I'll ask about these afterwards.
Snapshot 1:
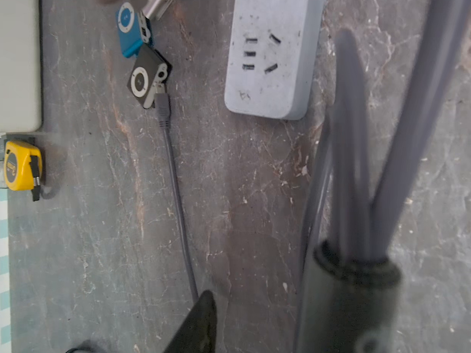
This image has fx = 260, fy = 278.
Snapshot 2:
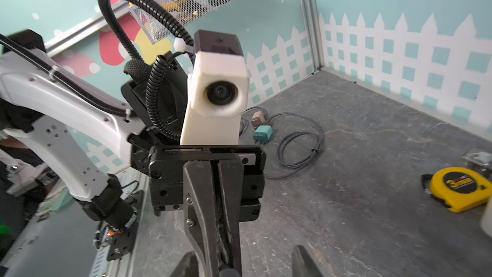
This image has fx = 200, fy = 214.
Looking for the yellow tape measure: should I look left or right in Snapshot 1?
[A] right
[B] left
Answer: B
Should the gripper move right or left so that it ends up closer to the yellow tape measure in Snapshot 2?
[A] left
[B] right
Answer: B
